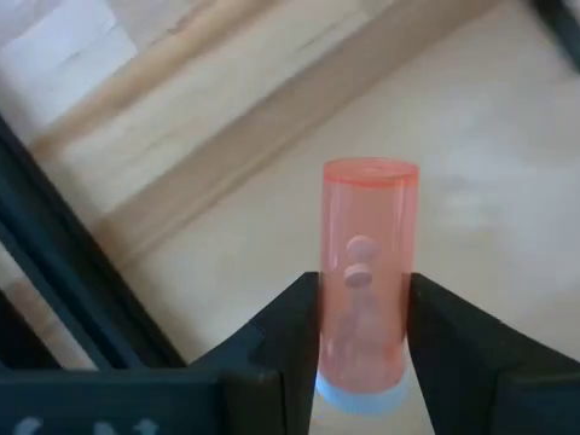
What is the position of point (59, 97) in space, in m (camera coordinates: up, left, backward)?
(0.051, 0.097, -0.175)

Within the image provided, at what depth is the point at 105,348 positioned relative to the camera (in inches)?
6.86

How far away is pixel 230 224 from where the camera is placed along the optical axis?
0.171 m

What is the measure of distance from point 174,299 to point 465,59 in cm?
15.8

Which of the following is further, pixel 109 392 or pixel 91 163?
pixel 91 163

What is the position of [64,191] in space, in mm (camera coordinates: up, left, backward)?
(11, 99, -182)

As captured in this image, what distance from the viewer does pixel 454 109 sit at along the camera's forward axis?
147mm

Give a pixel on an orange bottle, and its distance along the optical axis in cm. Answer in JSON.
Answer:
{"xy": [367, 284], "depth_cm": 9.2}

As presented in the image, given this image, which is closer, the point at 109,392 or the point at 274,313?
the point at 109,392

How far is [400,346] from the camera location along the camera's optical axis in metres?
0.096

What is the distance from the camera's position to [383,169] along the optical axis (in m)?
0.095

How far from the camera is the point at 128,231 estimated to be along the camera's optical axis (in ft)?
0.590

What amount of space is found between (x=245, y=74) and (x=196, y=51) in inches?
0.87

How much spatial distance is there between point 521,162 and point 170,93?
0.144m

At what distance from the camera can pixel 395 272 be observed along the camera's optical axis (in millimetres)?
93

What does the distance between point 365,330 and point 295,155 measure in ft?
0.287

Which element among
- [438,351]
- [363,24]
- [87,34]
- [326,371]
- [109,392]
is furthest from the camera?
[87,34]

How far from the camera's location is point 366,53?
0.150 metres
